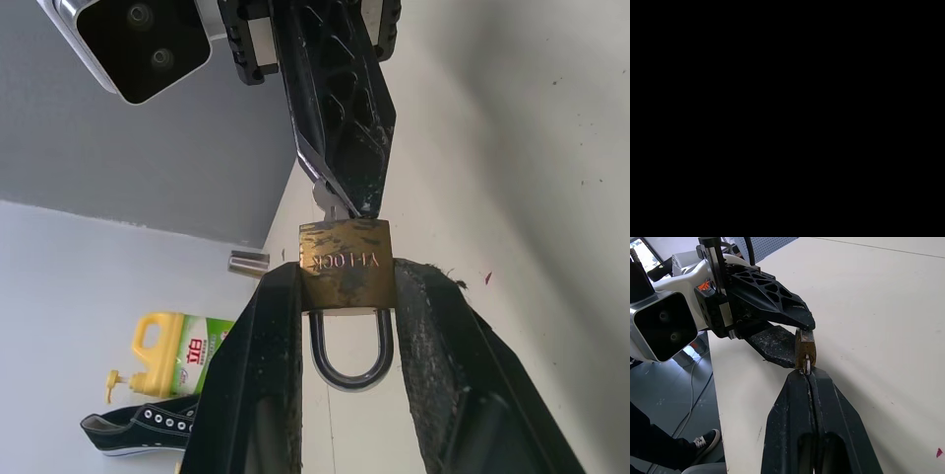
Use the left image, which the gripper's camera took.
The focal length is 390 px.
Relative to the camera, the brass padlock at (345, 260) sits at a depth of 9.6 cm.
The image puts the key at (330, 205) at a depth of 11.3 cm.
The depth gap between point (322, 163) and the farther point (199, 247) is 75.9 cm.
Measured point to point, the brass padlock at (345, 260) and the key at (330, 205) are 2.3 cm apart.
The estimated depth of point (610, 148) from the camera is 13.5 cm.
